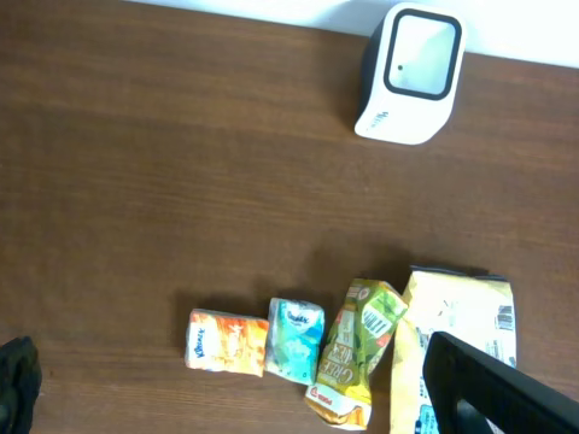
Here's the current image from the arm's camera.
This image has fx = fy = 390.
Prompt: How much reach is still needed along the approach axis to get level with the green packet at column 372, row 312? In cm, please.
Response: 21.3 centimeters

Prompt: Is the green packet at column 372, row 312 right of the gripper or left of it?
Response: right

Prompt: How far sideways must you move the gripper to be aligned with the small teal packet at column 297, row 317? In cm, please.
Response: right by 5.9 centimeters

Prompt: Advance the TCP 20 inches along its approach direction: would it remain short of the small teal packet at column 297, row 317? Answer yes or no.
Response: no

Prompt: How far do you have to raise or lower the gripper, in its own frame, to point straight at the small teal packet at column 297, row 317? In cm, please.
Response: down by 17.9 centimeters

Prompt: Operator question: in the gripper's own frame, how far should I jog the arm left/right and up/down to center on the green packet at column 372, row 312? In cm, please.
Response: right by 12.5 centimeters and down by 16.3 centimeters

